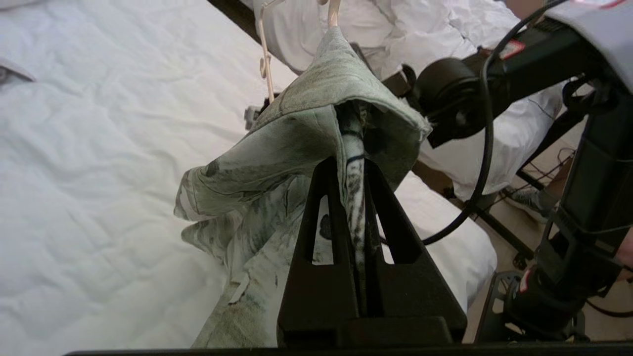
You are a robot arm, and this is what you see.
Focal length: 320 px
**Question:** How far is the spot at (601, 287) away from the spot at (613, 257) in centimetres? No need to be exact. Digits only.
**Answer:** 6

**Question:** Compute the depth of the spot at (601, 190) in camera coordinates. [centimetres] No need to be exact. Digits only.
**Answer:** 38

**Question:** When you look at this picture and think about how far things are from the camera, which would you say is nearer, the spot at (613, 257) or the spot at (74, 117)?
**Answer:** spot at (613, 257)

